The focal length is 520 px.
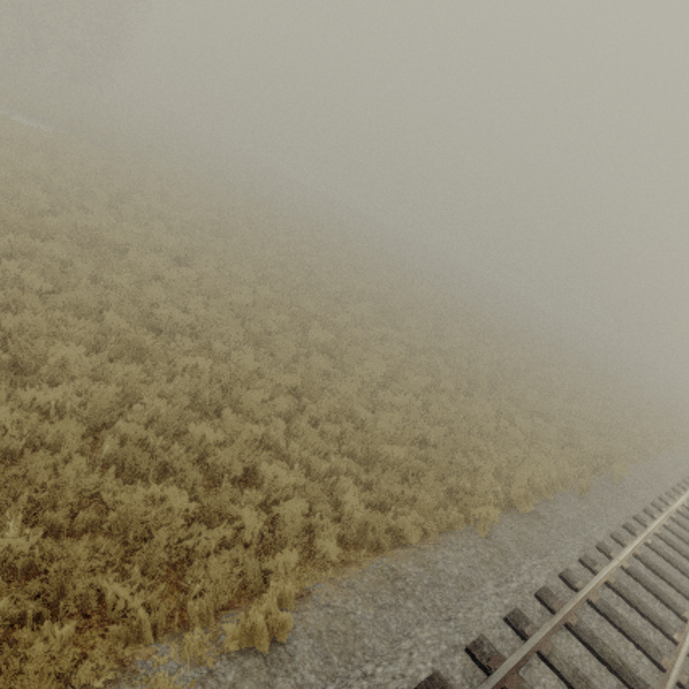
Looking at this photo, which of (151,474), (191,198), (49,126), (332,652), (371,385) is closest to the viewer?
(332,652)

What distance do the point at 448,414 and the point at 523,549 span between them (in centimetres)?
492

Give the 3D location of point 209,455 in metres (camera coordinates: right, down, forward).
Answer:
(-2.02, 1.69, 8.50)

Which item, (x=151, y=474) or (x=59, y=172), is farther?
(x=59, y=172)

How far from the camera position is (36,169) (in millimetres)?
17748

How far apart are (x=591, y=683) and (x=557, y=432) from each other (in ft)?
40.5

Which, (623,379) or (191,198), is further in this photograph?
(623,379)

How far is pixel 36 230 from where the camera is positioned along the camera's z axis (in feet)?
44.0

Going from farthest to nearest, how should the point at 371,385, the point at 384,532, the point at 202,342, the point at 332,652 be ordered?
the point at 371,385 > the point at 202,342 > the point at 384,532 > the point at 332,652

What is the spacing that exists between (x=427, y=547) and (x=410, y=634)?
207 centimetres

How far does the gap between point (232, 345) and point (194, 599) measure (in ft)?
23.3

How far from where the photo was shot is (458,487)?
1109cm

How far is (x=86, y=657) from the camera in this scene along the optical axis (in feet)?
17.7

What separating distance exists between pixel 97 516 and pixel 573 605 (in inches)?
266

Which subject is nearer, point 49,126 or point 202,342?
point 202,342

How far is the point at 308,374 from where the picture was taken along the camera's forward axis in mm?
12430

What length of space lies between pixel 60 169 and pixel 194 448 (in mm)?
15784

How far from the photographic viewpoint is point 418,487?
32.9 ft

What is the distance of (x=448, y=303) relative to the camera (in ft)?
111

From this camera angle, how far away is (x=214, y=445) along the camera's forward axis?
29.1 feet

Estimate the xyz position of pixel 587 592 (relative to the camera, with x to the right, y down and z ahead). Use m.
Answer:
(4.01, 4.04, 8.26)

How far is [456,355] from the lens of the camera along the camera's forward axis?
20.9 m
